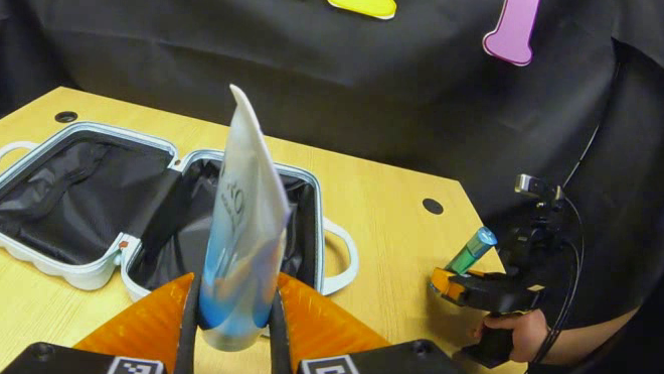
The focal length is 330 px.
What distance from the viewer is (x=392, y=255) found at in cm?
49.6

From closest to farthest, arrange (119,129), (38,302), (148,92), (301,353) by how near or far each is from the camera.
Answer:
1. (301,353)
2. (38,302)
3. (119,129)
4. (148,92)

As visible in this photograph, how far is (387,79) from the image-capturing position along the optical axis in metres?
0.597

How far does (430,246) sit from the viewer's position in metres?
0.540

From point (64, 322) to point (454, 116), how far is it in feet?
2.552

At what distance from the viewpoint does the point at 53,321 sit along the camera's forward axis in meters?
0.210

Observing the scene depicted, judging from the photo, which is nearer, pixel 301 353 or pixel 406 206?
pixel 301 353

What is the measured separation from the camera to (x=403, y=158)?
28.69 inches

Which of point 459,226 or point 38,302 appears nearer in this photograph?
point 38,302

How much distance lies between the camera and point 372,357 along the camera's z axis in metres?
0.081

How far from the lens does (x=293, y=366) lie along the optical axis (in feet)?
0.268

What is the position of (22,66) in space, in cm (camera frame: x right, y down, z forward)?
(-75.1, -32.1, 45.2)

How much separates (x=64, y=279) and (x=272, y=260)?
1.064ft

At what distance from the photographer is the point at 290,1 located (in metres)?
0.481

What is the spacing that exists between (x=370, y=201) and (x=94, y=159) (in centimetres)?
48.4

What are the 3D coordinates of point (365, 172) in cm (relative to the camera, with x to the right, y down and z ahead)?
(7.2, -3.2, 67.1)

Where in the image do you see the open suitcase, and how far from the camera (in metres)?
[69, 206], 0.294 metres

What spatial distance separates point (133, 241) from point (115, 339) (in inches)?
9.48
